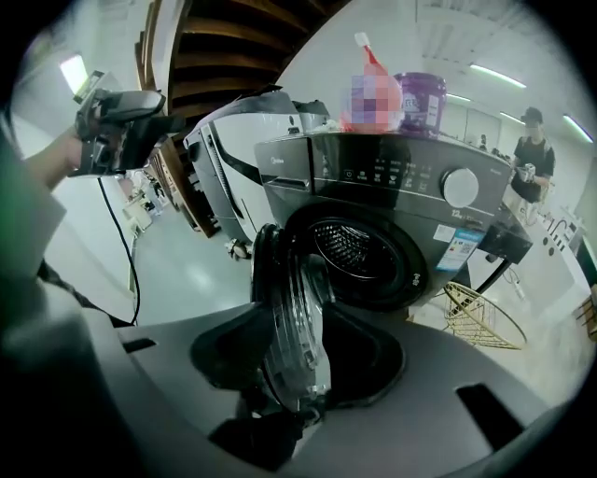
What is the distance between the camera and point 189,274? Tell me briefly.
From the lens, point 189,274 is about 1166 millimetres away.
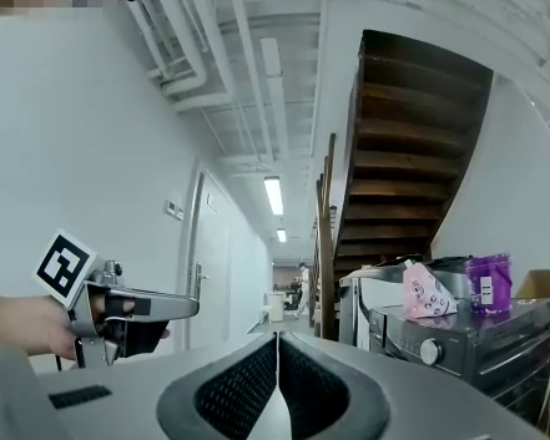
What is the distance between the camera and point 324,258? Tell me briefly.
From the lens, point 324,258 is about 2190 millimetres away.
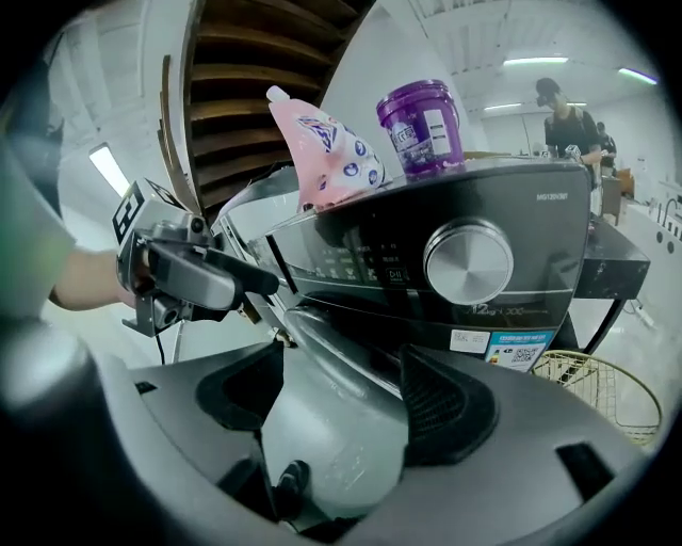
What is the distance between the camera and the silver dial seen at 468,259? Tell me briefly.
From the lens, the silver dial seen at 468,259 is about 92 millimetres away.
